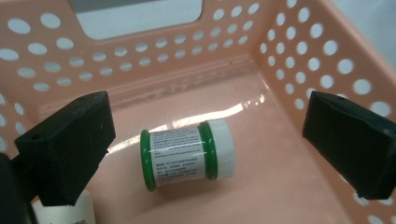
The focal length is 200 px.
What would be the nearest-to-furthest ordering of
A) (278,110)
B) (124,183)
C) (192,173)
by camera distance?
(192,173), (124,183), (278,110)

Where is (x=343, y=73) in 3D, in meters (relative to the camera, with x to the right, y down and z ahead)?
(0.088, -0.024, 0.121)

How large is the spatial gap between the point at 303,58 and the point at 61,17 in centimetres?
15.6

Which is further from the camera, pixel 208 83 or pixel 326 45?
pixel 208 83

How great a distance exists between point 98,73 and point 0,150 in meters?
0.073

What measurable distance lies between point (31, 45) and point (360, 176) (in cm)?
16.8

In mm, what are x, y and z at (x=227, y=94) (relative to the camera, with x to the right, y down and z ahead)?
(26, -16, 181)

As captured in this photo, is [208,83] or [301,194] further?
[208,83]

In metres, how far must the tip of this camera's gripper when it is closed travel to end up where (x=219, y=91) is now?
0.077

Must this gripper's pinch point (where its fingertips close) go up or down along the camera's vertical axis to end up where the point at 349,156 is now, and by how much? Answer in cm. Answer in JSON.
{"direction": "down", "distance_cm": 1.9}

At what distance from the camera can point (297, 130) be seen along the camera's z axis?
0.170 m

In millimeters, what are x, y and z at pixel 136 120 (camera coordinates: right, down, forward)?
(-50, 7, 162)

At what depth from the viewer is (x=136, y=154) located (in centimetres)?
15.1

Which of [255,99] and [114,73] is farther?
[255,99]

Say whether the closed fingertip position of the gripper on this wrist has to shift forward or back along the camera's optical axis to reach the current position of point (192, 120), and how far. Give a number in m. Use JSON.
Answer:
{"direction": "forward", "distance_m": 0.060}

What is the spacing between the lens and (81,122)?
0.222ft

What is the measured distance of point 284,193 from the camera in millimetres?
150

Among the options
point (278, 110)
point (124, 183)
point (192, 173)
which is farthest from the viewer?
point (278, 110)

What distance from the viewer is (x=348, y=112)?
6.7 centimetres

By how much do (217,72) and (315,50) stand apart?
8.2 cm

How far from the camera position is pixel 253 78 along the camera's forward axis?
0.628 feet

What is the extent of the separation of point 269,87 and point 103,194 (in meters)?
0.161

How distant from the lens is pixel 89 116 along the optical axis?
0.236 feet

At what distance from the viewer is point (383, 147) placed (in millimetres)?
56

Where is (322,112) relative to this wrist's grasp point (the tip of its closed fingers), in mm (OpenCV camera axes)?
(43, 5, -31)

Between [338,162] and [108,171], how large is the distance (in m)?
0.137

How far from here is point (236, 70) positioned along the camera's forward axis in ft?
0.633
